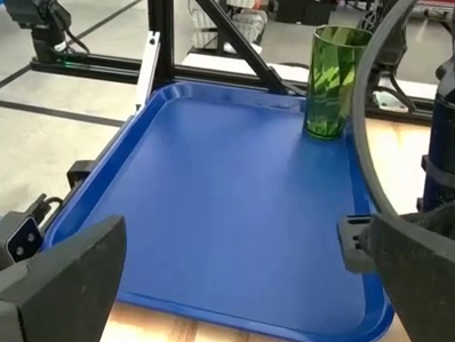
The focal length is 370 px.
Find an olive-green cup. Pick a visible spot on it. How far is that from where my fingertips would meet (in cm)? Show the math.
Where the fingertips would meet: at (246, 228), depth ≈ 10.9 cm
Olive-green cup: at (337, 68), depth ≈ 50.2 cm
Forward = object depth - fingertip depth = 50.2 - 10.9 = 39.3 cm
Right of the fingertips ≈ 16.2 cm
Down from the fingertips ≈ -15.1 cm
Total distance = √(forward² + right² + down²) = √(39.3² + 16.2² + (-15.1)²) = 45.1 cm
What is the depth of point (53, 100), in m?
2.49
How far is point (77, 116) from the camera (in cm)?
231.9
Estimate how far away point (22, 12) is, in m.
0.67
